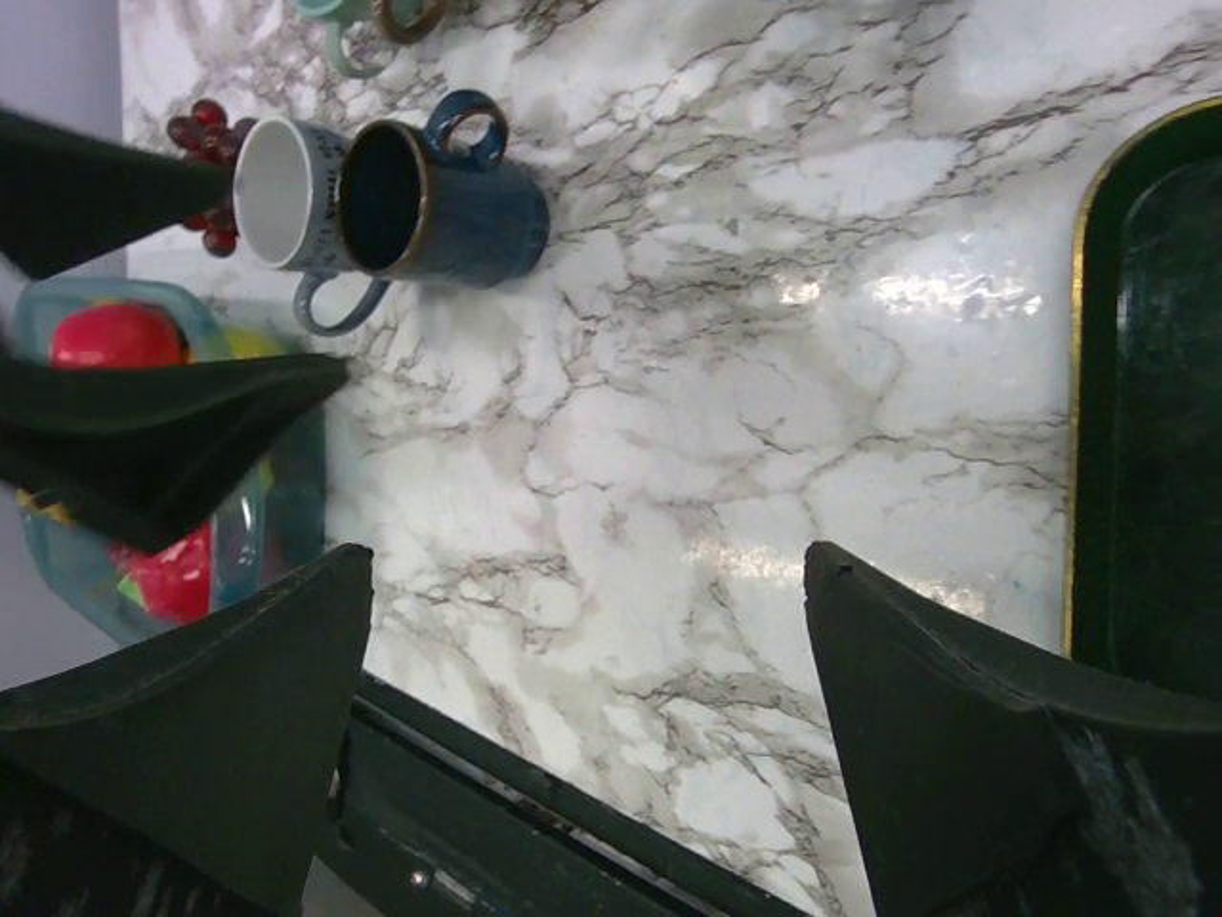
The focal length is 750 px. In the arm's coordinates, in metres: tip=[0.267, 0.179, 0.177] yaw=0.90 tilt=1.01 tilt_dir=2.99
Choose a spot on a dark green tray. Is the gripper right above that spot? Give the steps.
Dark green tray: pixel (1142, 568)
Going straight down, the gripper lands at: (870, 497)
Error right in the picture ≈ 0.084 m
Error up in the picture ≈ -0.018 m
Picture right, in the arm's axes = (cos(yaw), sin(yaw)) = (cos(0.90), sin(0.90)) = (0.622, 0.783)
Picture up, in the arm's axes = (-sin(yaw), cos(yaw)) = (-0.783, 0.622)
Move = error right × picture right + error up × picture up = 0.084 × (0.622, 0.783) + (-0.018) × (-0.783, 0.622) = (0.066, 0.055) m
New position = tip + move = (0.267, 0.179) + (0.066, 0.055) = (0.333, 0.234) m
Length of the move = √(0.066² + 0.055²) = 0.086 m
Lined up (within 0.02 m)? 0.086 ≥ 0.02, so no
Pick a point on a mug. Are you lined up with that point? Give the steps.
Mug: pixel (430, 209)
Going straight down, the gripper lands at: (870, 497)
Error right in the picture ≈ -0.146 m
Error up in the picture ≈ 0.114 m
Picture right, in the arm's axes = (cos(yaw), sin(yaw)) = (cos(0.90), sin(0.90)) = (0.622, 0.783)
Picture up, in the arm's axes = (-sin(yaw), cos(yaw)) = (-0.783, 0.622)
Move = error right × picture right + error up × picture up = -0.146 × (0.622, 0.783) + 0.114 × (-0.783, 0.622) = (-0.180, -0.043) m
New position = tip + move = (0.267, 0.179) + (-0.180, -0.043) = (0.087, 0.136) m
Length of the move = √((-0.180)² + (-0.043)²) = 0.185 m
Lined up (within 0.02 m)? 0.185 ≥ 0.02, so no
